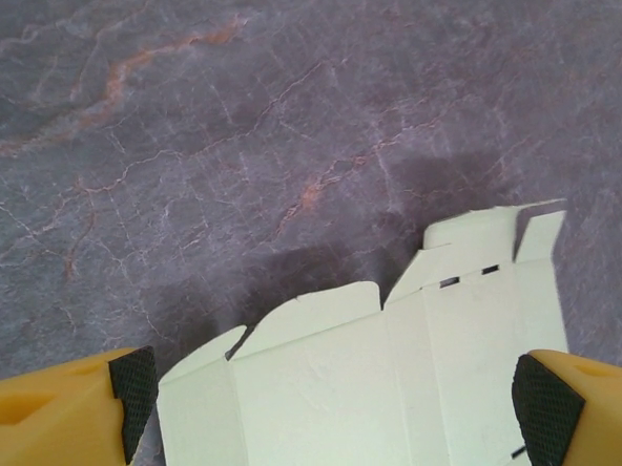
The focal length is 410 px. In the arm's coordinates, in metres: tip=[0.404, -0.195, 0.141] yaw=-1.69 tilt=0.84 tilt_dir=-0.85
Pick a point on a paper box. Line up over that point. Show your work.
Paper box: at (399, 372)
Going straight down, the gripper lands at: (180, 320)
Error right in the picture ≈ 0.139 m
Error up in the picture ≈ -0.044 m
Picture right, in the arm's axes = (cos(yaw), sin(yaw)) = (cos(-1.69), sin(-1.69)) = (-0.119, -0.993)
Picture up, in the arm's axes = (-sin(yaw), cos(yaw)) = (0.993, -0.119)
Move = error right · picture right + error up · picture up = 0.139 · (-0.119, -0.993) + (-0.044) · (0.993, -0.119) = (-0.060, -0.133) m
New position = tip + move = (0.404, -0.195) + (-0.060, -0.133) = (0.344, -0.328) m
Distance to move = √((-0.060)² + (-0.133)²) = 0.146 m
Lined up before the move (within 0.02 m)? 0.146 ≥ 0.02, so no
